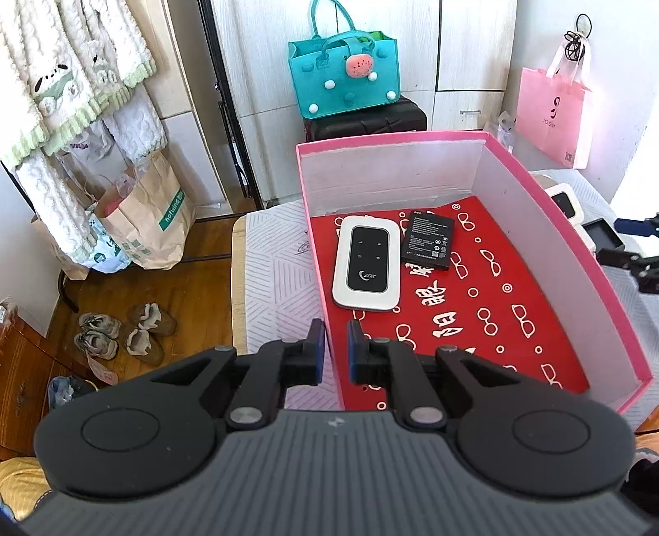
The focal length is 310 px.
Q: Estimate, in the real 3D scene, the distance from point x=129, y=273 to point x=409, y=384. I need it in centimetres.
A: Approx. 146.3 centimeters.
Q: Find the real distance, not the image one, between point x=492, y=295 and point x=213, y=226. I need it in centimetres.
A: Approx. 127.1 centimeters.
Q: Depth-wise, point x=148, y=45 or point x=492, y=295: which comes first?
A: Point x=492, y=295.
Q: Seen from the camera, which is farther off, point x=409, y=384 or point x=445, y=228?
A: Point x=445, y=228.
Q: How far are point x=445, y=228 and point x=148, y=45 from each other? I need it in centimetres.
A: Approx. 104.0 centimeters.
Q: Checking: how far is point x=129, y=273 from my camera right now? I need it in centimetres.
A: Approx. 117.8 centimeters.
